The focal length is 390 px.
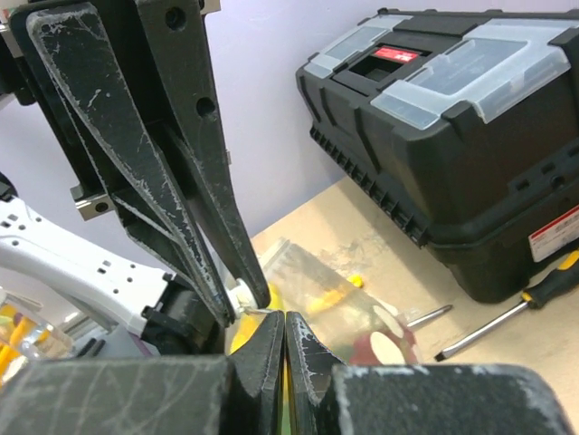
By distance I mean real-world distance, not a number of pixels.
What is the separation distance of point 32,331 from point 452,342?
0.759m

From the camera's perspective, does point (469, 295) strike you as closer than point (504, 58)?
No

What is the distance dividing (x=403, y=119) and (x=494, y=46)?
100mm

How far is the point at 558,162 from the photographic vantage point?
12.18 inches

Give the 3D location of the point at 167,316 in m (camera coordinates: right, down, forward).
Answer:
(-0.130, 0.106, 0.417)

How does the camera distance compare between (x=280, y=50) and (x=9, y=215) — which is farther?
(x=280, y=50)

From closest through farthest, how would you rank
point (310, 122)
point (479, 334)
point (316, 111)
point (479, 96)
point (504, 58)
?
1. point (479, 96)
2. point (504, 58)
3. point (479, 334)
4. point (316, 111)
5. point (310, 122)

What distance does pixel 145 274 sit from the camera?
440 mm

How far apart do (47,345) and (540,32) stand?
2.843ft

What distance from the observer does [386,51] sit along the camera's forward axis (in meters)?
0.464

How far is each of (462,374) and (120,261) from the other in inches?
17.76

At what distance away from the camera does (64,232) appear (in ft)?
1.392

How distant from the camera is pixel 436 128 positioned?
287 millimetres

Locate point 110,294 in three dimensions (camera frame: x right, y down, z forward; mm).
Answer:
(-188, 81, 411)

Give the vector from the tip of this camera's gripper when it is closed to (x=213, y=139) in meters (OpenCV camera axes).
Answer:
(-0.028, -0.068, 0.006)

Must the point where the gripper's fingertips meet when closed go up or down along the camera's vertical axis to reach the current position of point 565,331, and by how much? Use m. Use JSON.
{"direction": "down", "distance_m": 0.061}

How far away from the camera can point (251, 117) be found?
664mm

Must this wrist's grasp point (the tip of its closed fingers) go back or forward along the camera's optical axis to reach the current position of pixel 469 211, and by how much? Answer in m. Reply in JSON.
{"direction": "forward", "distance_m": 0.167}

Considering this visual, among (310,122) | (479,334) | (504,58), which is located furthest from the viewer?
(310,122)

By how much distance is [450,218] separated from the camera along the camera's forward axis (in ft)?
1.052

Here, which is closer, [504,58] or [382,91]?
[504,58]

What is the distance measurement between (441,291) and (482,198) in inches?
6.27

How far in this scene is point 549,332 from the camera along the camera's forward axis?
0.343 meters

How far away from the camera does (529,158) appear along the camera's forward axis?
0.307 meters

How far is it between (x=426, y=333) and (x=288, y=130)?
418 mm

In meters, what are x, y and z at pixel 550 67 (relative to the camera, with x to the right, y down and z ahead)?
(0.185, -0.106, 0.277)

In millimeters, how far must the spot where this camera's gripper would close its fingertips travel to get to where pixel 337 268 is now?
415
